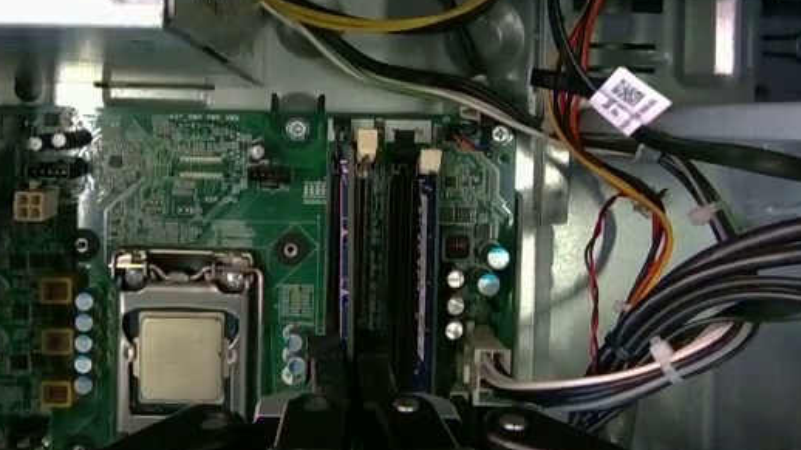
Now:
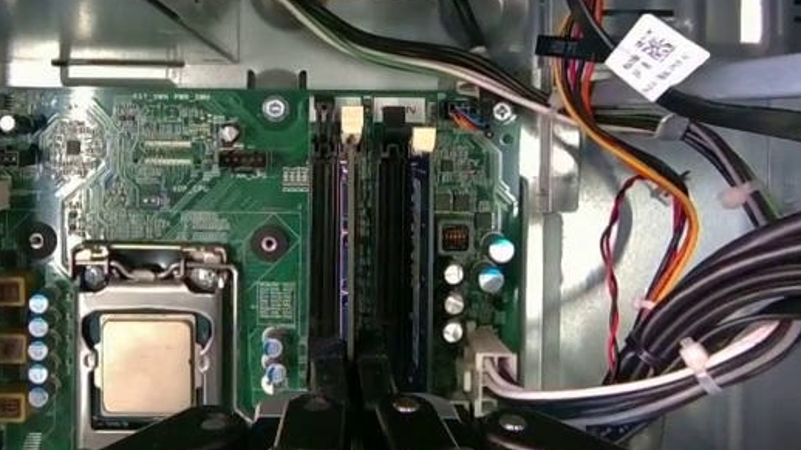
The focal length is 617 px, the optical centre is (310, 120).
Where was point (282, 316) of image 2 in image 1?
[301, 314]
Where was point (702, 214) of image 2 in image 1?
[677, 227]
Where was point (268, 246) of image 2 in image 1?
[289, 252]
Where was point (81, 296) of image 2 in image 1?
[121, 295]
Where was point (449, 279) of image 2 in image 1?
[451, 283]
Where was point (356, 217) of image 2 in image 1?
[368, 227]
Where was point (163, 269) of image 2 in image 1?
[195, 272]
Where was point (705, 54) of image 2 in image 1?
[668, 102]
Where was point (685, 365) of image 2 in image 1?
[654, 360]
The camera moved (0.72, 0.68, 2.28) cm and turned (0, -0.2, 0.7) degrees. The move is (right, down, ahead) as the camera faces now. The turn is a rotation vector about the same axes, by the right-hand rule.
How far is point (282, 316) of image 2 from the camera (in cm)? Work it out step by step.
Same point in image 1: (301, 314)
Lens distortion: small
With the camera's turn undone = (301, 314) rotated by (0, 0.2, -0.7) degrees = (306, 314)
Disparity in x = 306 - 282 = 24 px
Pixels from centre = 306 - 310 = -4 px
Depth = (focal length · move right - pixels from centre · move ahead) / disparity = (617 · 0.72 - (-4) · 2.28) / 24 = (444.24 - (-9.12)) / 24 = 453.36 / 24 = 18.9 cm
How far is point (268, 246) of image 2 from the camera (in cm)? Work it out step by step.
Same point in image 1: (289, 252)
Lens distortion: small
With the camera's turn undone = (289, 252) rotated by (0, 0.2, -0.7) degrees = (293, 252)
Disparity in x = 293 - 268 = 25 px
Pixels from centre = 293 - 310 = -17 px
Depth = (focal length · move right - pixels from centre · move ahead) / disparity = (617 · 0.72 - (-17) · 2.28) / 25 = (444.24 - (-38.76)) / 25 = 483 / 25 = 19.3 cm
